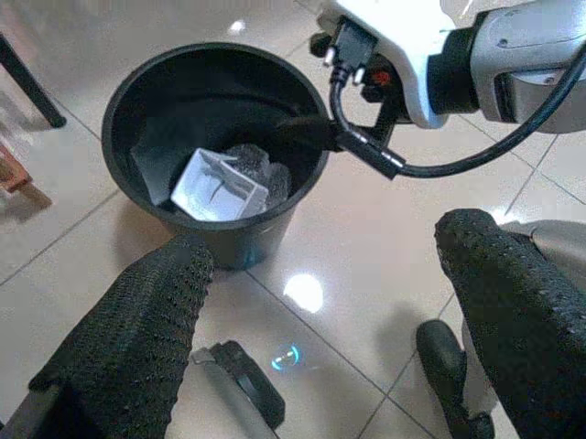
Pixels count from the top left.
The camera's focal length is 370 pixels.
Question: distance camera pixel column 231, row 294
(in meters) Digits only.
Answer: 0.584

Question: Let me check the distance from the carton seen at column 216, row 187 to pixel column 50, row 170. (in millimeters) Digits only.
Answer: 291

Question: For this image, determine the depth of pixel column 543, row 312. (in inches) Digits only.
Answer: 2.4

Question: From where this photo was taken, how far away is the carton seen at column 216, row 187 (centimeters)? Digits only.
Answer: 58.1

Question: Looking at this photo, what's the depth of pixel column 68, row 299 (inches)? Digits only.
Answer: 21.8

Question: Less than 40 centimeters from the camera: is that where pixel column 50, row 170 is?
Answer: no

